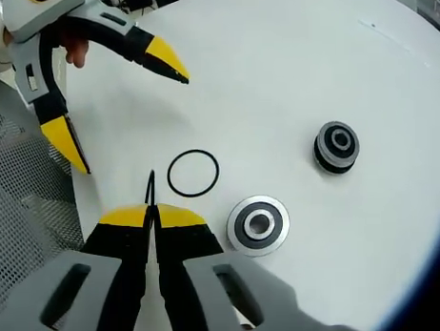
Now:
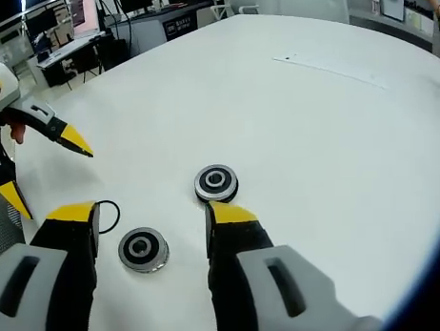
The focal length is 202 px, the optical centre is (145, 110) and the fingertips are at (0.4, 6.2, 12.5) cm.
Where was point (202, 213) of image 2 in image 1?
[321, 182]
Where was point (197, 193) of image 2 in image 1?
[320, 154]
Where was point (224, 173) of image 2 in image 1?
[349, 134]
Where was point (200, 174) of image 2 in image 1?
[323, 130]
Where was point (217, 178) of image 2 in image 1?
[343, 140]
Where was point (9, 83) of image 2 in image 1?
out of view
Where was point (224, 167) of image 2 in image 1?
[347, 127]
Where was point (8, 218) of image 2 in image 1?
[52, 159]
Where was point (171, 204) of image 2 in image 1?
[287, 166]
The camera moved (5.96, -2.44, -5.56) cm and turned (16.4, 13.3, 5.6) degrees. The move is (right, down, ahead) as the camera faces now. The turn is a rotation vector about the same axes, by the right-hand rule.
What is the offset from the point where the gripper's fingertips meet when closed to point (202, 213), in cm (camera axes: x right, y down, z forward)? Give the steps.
Same point in image 1: (321, 182)
Lens distortion: too large to triangulate
Depth by eye ≈ 16.8 cm
Right of the camera ≈ 5.4 cm
Down from the camera ≈ 9.8 cm
Offset = (right, down, depth) - fingertips = (5.4, 9.8, 16.8) - (0.4, 6.2, 12.5) = (5.0, 3.6, 4.3) cm
Would the fingertips close on that exact spot? no
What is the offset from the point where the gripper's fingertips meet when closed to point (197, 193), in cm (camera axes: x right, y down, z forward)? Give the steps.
Same point in image 1: (320, 154)
Lens distortion: too large to triangulate
Depth by eye ≈ 17.3 cm
Right of the camera ≈ 4.9 cm
Down from the camera ≈ 7.7 cm
Offset = (right, down, depth) - fingertips = (4.9, 7.7, 17.3) - (0.4, 6.2, 12.5) = (4.5, 1.5, 4.8) cm
Would the fingertips close on that exact spot? no
